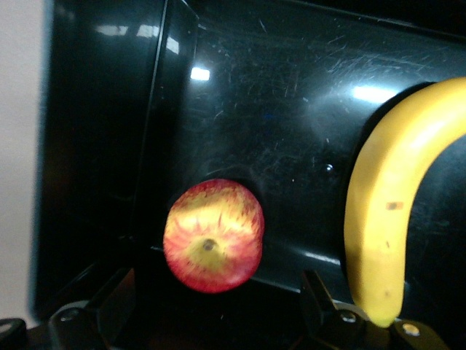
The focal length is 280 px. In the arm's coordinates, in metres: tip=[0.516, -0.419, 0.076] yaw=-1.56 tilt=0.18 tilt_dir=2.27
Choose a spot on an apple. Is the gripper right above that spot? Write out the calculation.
Apple: at (213, 235)
Spot straight below the gripper: (220, 275)
Gap right in the picture ~ -0.004 m
Gap up in the picture ~ 0.027 m
Picture right, in the arm's axes = (cos(yaw), sin(yaw)) = (cos(-1.56), sin(-1.56)) = (0.011, -1.000)
Picture up, in the arm's axes = (-sin(yaw), cos(yaw)) = (1.000, 0.011)
Move = gap right * picture right + gap up * picture up = -0.004 * (0.011, -1.000) + 0.027 * (1.000, 0.011) = (0.027, 0.004) m
Target = tip + move = (0.516, -0.419) + (0.027, 0.004) = (0.543, -0.415) m
Distance to move = sqrt(0.027**2 + 0.004**2) = 0.027 m
Lined up (within 0.02 m)? 0.027 >= 0.02, so no
